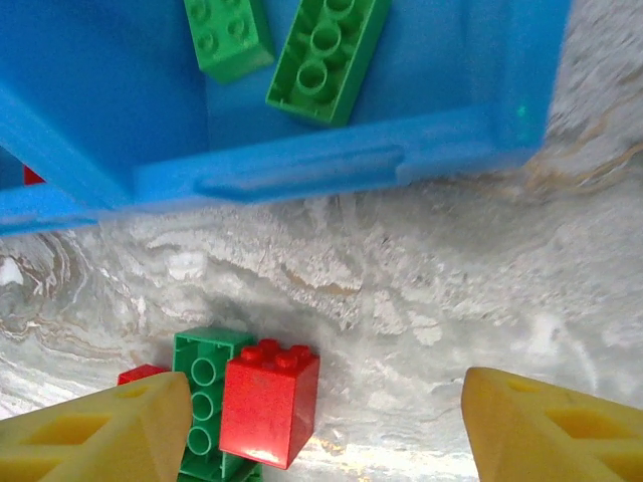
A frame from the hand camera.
additional distance the green bricks at pixel (328, 50) beyond the point at (61, 92)	32 mm.
the green brick at pixel (205, 402) depth (from camera)	181 mm.
Distance (the green brick at pixel (205, 402), the red cube at pixel (269, 402))	41 mm.
the red cube at pixel (269, 402) depth value	158 mm.
the point at (270, 125) distance from lens	189 mm.
